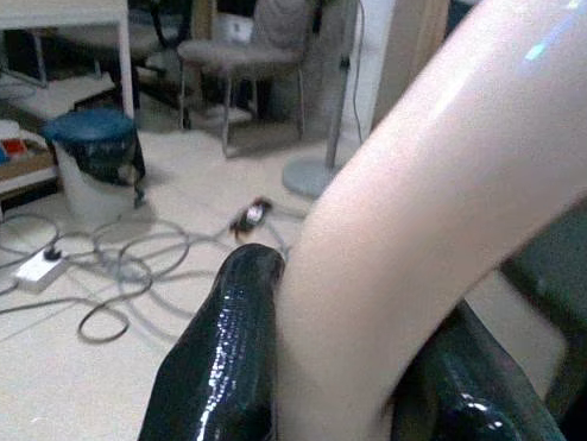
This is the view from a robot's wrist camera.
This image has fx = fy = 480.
> Tell me the distance from the camera to point (445,344). Report lengths in centimetres. Leave out the unit.
6.5
> Which is more close to camera, point (107,265) or point (403,319)?
point (403,319)
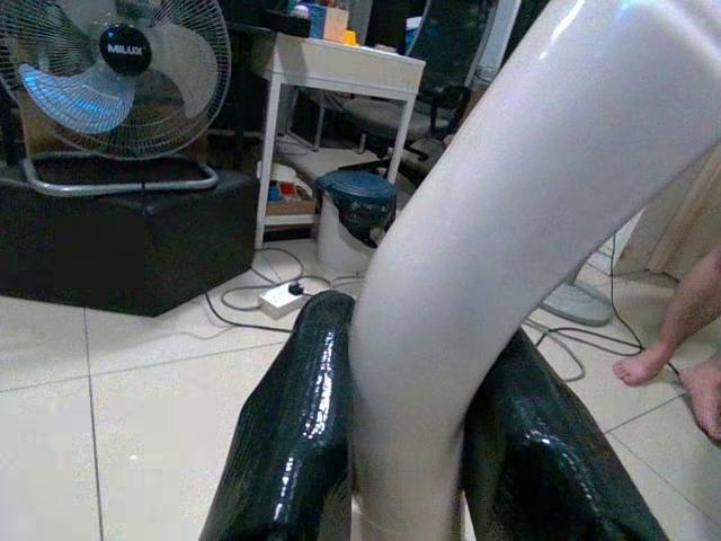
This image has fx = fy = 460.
> Tell me the distance from the camera to point (222,25). Report lengths in centimetres. Leave out the unit.
96.7
> Which is more close to camera, point (509,327) or point (126,259)?
point (509,327)
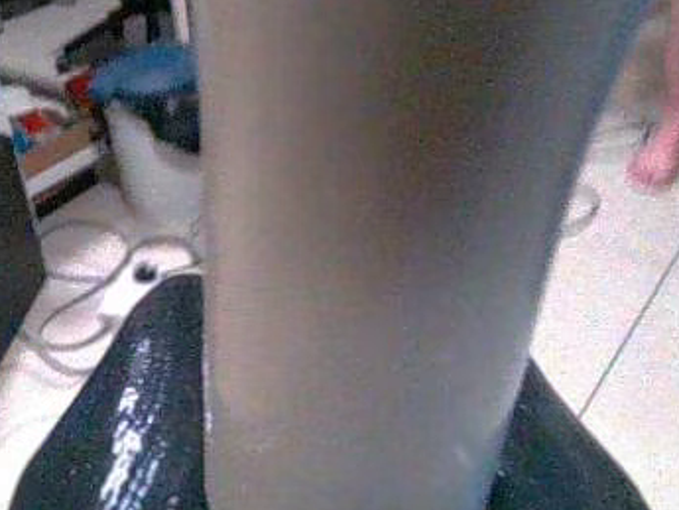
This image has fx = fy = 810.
> Tell me the distance from the camera to point (185,386). Report lengths in centimetres. Leave out the unit.
6.5
